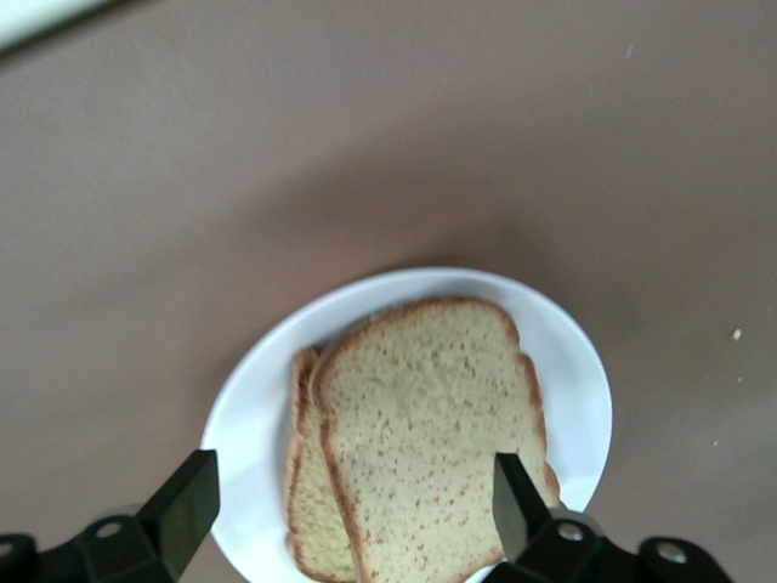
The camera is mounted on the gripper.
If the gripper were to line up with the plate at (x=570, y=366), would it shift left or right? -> right
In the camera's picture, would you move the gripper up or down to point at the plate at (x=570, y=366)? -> up
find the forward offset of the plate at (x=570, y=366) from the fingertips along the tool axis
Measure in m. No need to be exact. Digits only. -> 0.09
